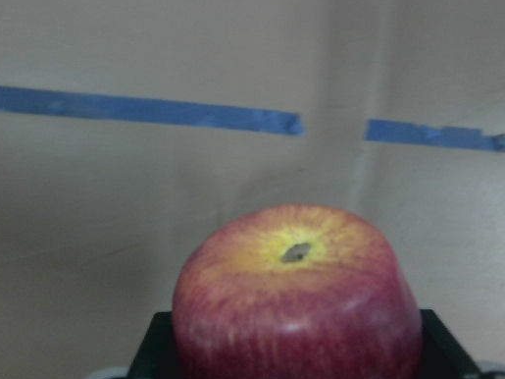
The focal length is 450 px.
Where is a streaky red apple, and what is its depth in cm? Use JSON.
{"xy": [295, 318], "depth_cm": 11.4}
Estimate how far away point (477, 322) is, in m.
0.23
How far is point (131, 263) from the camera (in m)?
0.20
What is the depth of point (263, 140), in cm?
19.9
